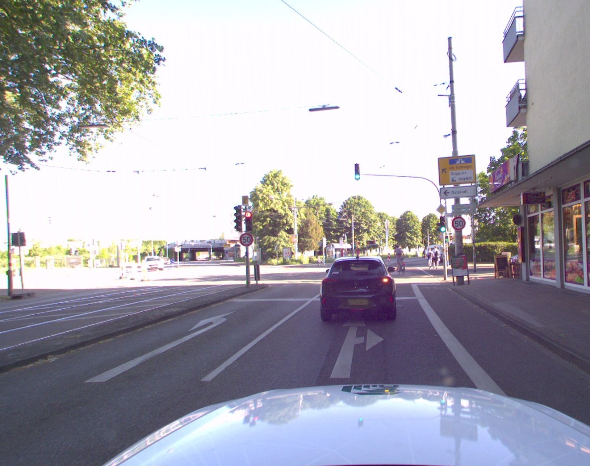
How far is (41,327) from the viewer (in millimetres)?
8990

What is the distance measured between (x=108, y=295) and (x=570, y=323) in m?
16.7

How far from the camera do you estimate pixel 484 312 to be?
7.52 m

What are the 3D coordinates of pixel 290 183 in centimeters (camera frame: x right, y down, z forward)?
(-9, -804, 5937)

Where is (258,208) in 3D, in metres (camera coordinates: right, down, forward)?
(-4.93, -3.65, 56.61)

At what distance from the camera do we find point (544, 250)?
35.9ft

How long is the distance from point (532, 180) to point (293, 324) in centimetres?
760

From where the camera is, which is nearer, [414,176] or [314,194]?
[414,176]

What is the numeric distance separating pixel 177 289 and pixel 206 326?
10372 millimetres

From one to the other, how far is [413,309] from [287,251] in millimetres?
46563

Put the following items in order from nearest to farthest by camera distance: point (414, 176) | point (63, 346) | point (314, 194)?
point (63, 346) → point (414, 176) → point (314, 194)

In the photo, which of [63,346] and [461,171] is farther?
[461,171]

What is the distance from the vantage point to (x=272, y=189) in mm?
58318

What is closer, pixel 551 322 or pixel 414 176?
pixel 551 322

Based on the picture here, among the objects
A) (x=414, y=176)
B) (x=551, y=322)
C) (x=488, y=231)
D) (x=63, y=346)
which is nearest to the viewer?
(x=551, y=322)

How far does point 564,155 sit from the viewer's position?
6358 millimetres

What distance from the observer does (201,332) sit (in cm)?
734

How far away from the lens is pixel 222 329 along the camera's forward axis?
7.45 metres

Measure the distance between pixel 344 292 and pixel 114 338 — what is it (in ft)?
14.4

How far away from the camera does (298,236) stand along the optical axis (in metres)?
63.3

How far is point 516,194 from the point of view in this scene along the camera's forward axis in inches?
440

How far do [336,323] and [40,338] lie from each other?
5.64 m

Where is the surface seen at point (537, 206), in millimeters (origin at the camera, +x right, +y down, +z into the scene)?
(8837, -1010, 11391)
